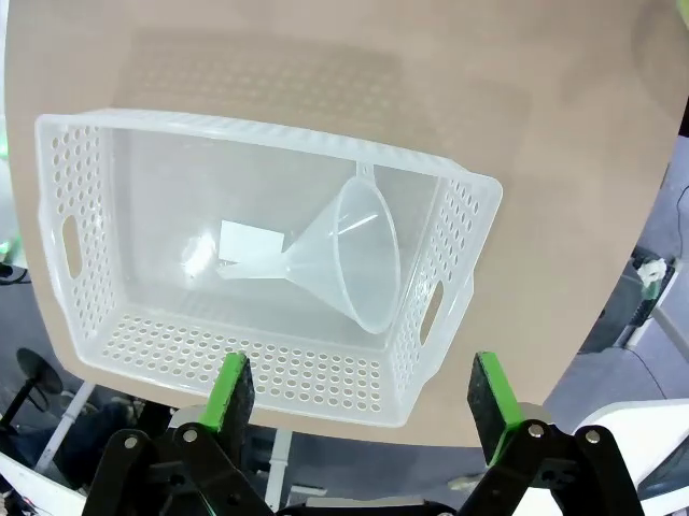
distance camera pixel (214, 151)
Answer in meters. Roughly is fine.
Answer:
0.26 meters
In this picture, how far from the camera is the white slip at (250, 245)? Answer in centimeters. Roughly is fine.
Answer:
30 centimeters
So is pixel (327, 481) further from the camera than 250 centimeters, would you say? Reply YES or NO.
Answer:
NO
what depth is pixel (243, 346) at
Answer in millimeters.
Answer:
331 millimeters
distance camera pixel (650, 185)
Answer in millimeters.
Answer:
263 millimeters
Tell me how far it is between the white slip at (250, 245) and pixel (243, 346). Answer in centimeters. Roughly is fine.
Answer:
9 centimeters
